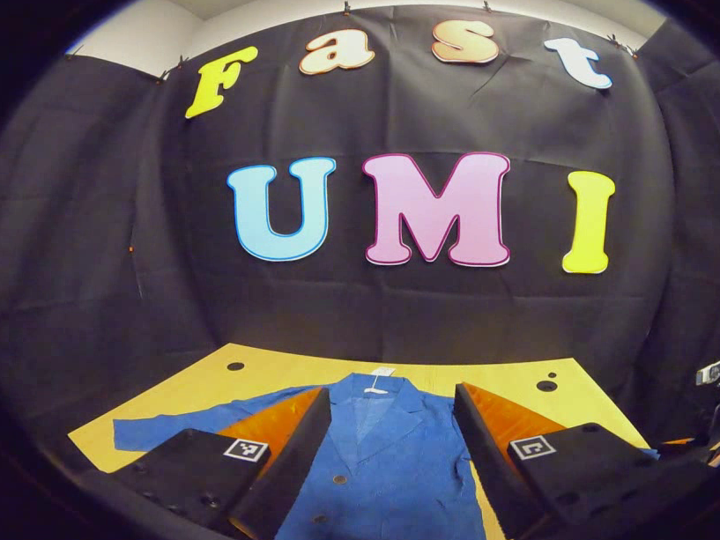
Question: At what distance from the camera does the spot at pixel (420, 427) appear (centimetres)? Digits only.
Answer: 43.3

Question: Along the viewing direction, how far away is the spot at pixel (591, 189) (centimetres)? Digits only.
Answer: 50.1

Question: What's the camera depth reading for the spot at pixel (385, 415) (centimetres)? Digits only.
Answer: 49.4

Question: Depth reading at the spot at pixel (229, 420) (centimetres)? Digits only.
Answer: 48.1

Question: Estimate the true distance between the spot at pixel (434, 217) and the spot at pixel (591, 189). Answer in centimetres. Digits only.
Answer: 43.0

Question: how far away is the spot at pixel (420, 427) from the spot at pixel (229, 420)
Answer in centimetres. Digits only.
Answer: 40.0

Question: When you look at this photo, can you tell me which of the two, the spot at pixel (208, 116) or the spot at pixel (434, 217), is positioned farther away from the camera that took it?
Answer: spot at pixel (208, 116)

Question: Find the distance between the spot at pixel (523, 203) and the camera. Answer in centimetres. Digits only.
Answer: 57.1

